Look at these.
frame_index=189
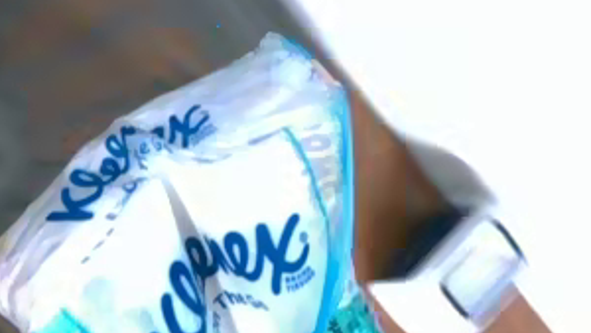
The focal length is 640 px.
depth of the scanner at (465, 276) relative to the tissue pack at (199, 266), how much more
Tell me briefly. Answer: By about 52.9 cm.
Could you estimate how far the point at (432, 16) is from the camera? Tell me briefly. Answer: About 50.0 cm from the camera.
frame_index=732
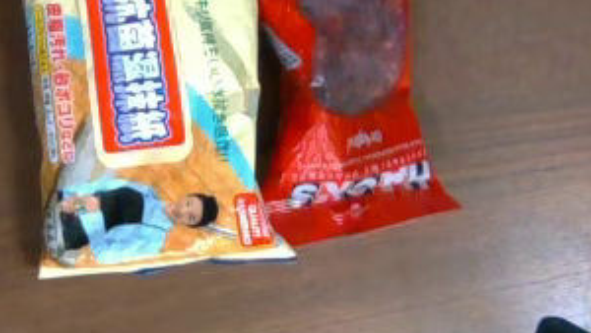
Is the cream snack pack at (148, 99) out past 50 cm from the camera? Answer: no
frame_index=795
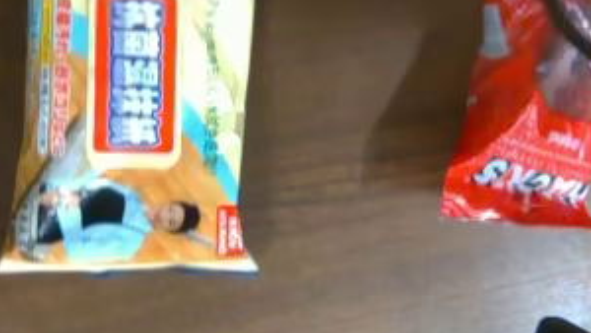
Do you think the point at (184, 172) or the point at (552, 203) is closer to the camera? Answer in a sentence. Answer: The point at (184, 172) is closer.
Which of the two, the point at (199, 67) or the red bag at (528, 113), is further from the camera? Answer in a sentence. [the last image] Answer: The red bag at (528, 113) is further away.
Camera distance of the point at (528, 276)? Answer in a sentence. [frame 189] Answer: The point at (528, 276) sits about 72.7 cm away.
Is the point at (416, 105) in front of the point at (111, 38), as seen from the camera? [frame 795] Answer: no
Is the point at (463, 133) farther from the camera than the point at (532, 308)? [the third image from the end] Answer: no
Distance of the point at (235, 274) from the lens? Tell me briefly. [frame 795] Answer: Roughly 37.4 cm.
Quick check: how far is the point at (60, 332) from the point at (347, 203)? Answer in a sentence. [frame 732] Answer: That's roughly 17.5 cm.
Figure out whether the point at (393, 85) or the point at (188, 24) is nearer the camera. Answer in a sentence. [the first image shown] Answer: That's the point at (188, 24).
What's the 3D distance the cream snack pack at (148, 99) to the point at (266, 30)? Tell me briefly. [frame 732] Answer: About 7.2 cm.
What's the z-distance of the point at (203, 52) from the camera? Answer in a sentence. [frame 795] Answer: That's 31.2 cm.
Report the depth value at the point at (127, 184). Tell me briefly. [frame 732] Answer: Roughly 31.6 cm.
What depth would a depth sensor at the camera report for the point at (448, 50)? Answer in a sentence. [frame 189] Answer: The point at (448, 50) sits about 51.9 cm away.
